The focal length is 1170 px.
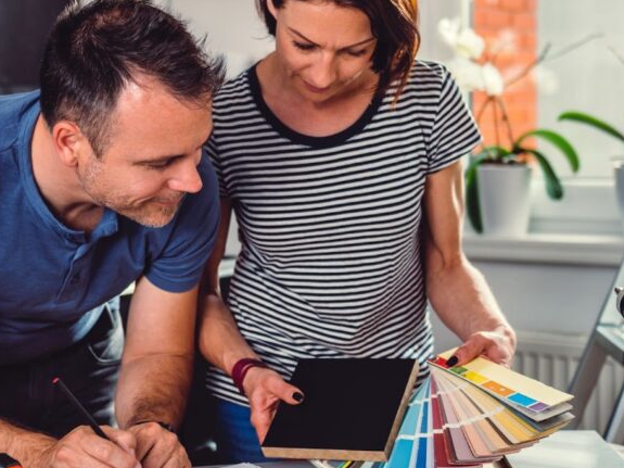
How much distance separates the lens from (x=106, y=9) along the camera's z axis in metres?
1.50

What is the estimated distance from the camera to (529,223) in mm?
3057

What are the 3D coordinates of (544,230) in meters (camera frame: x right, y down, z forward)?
(0.60, -0.01, 3.06)

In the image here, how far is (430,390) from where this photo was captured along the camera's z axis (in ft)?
4.58

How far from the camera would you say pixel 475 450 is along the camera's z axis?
129cm

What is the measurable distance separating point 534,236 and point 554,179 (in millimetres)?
150

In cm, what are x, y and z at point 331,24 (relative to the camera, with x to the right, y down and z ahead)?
(3, -27, 153)

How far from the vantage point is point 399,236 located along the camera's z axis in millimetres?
1777

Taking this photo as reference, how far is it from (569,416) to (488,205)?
1669 mm

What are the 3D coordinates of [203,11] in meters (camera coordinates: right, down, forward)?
(-0.31, -0.64, 3.36)

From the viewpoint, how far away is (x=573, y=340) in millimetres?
2797

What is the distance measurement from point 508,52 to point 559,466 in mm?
1822

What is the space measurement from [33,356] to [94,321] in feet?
0.51

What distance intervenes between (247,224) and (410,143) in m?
0.28

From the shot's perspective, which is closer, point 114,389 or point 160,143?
point 160,143

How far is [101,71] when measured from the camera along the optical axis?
56.2 inches

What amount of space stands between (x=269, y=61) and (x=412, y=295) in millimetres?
434

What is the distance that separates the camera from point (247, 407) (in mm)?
1759

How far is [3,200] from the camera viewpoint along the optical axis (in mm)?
1578

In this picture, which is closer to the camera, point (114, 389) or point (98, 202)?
point (98, 202)
